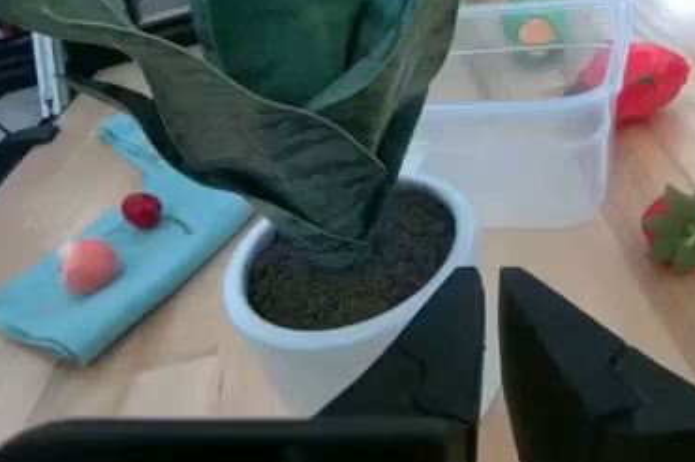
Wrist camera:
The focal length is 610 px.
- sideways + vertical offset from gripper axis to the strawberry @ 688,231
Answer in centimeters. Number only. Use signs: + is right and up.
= +10.0, -5.9
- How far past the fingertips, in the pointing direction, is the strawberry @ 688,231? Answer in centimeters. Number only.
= 15.1
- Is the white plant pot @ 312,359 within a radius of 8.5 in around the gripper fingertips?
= Yes
